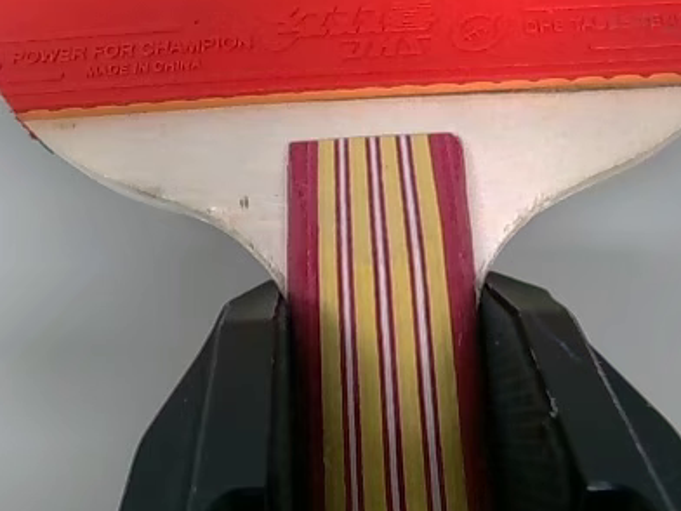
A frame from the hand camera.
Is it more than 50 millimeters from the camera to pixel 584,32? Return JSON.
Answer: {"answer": true}
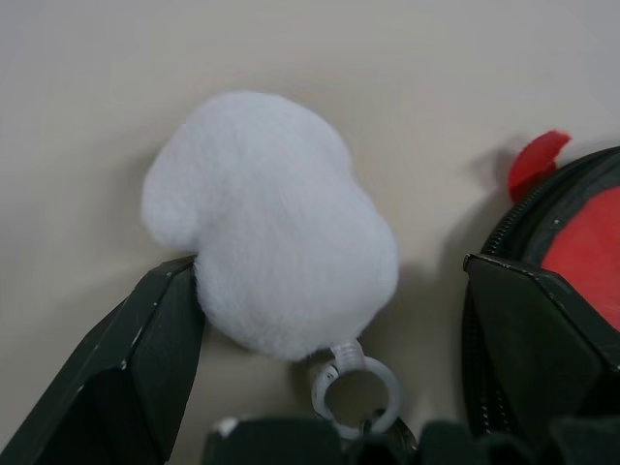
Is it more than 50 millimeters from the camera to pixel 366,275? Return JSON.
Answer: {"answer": true}
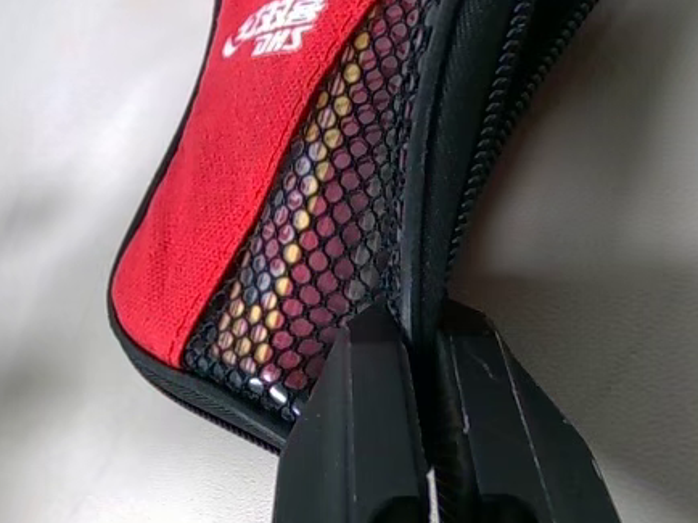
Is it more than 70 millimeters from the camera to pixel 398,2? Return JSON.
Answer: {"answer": true}
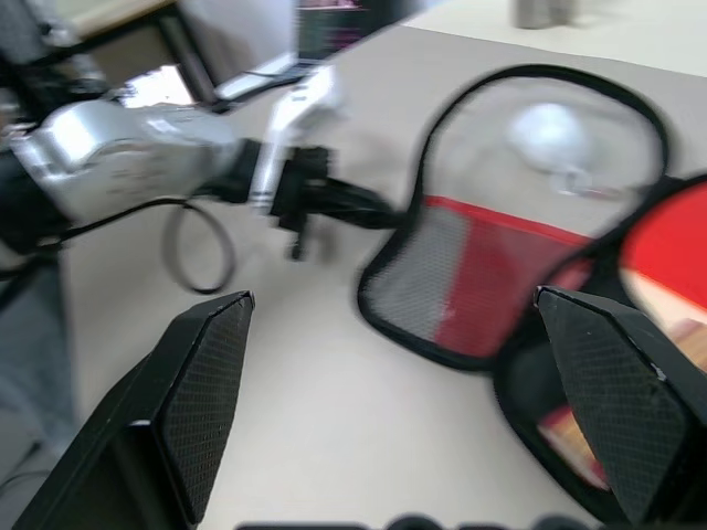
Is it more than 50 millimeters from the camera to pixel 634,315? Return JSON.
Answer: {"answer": true}
